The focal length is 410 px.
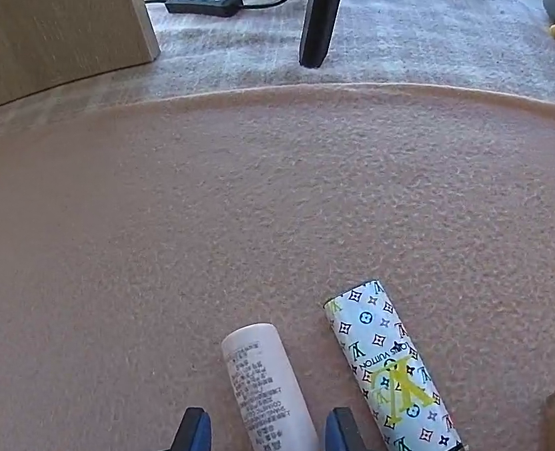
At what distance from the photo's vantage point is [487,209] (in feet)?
0.539

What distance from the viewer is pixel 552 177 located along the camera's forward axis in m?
0.169

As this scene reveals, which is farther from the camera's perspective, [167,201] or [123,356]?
[167,201]

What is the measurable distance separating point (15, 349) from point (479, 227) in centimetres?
22.0

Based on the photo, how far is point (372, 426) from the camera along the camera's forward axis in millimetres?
125

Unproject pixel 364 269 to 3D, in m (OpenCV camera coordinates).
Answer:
(0.034, 0.016, 0.158)

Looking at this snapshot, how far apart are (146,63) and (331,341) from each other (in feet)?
0.769

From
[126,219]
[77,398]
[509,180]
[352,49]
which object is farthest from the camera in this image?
[352,49]

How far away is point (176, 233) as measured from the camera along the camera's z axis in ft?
0.597

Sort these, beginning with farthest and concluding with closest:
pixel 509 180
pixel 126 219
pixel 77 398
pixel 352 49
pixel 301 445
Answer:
pixel 352 49
pixel 126 219
pixel 509 180
pixel 77 398
pixel 301 445

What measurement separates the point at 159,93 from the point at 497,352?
0.234m

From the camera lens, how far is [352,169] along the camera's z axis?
18.5 centimetres

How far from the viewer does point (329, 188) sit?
0.595 ft

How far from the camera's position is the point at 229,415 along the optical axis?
13.5 centimetres

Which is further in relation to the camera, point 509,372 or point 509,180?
point 509,180

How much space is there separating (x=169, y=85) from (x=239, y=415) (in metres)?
0.205

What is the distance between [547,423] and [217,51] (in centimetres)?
27.5

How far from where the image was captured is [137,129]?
22.7 centimetres

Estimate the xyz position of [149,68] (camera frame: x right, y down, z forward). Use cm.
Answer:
(-8.7, -11.4, 26.8)

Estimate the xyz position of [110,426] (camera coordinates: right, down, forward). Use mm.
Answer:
(-66, 76, 138)

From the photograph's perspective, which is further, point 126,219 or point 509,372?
point 126,219

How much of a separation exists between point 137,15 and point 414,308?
0.811ft

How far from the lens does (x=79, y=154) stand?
0.752 feet
